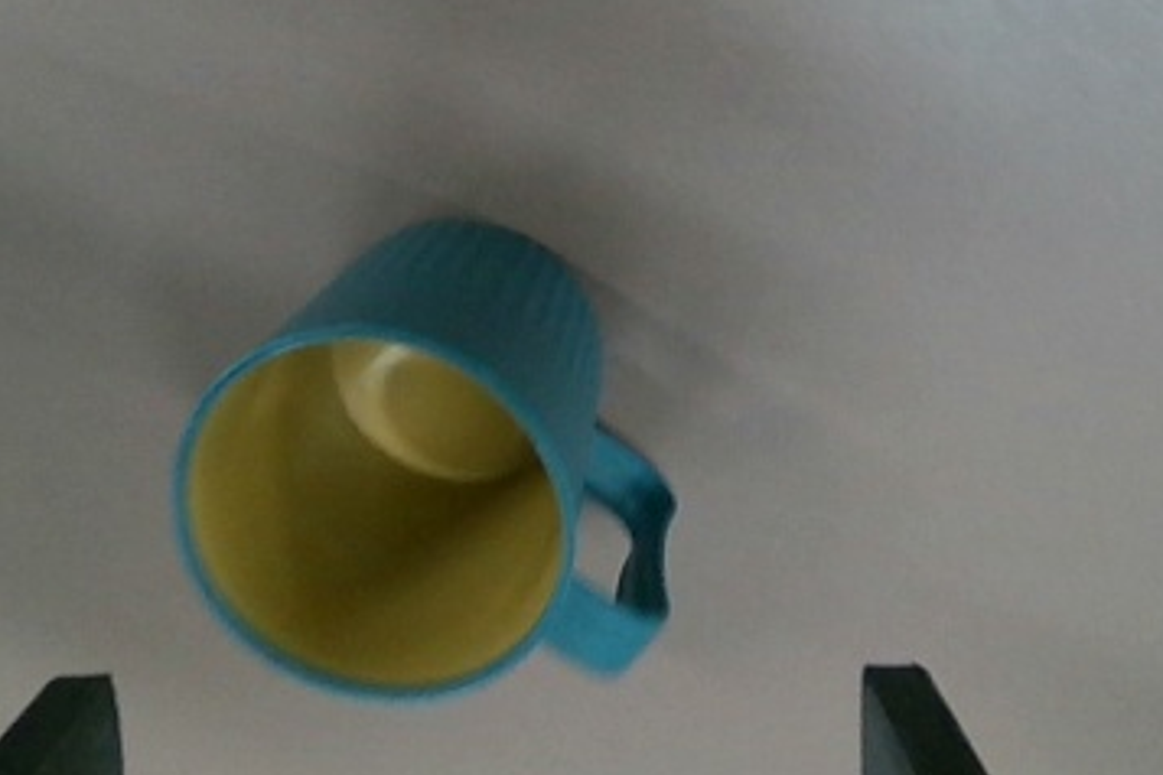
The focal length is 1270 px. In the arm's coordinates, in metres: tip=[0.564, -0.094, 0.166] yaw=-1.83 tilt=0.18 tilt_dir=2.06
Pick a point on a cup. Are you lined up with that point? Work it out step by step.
Cup: pixel (402, 493)
Spot straight below the gripper: (616, 300)
Gap right in the picture ≈ -0.054 m
Gap up in the picture ≈ -0.045 m
Picture right, in the arm's axes = (cos(yaw), sin(yaw)) = (cos(-1.83), sin(-1.83)) = (-0.256, -0.967)
Picture up, in the arm's axes = (-sin(yaw), cos(yaw)) = (0.967, -0.256)
Move = gap right × picture right + gap up × picture up = -0.054 × (-0.256, -0.967) + (-0.045) × (0.967, -0.256) = (-0.030, 0.064) m
Goal = tip + move = (0.564, -0.094) + (-0.030, 0.064) = (0.534, -0.030) m
Length of the move = √((-0.030)² + 0.064²) = 0.071 m
Lined up (within 0.02 m)? 0.071 ≥ 0.02, so no
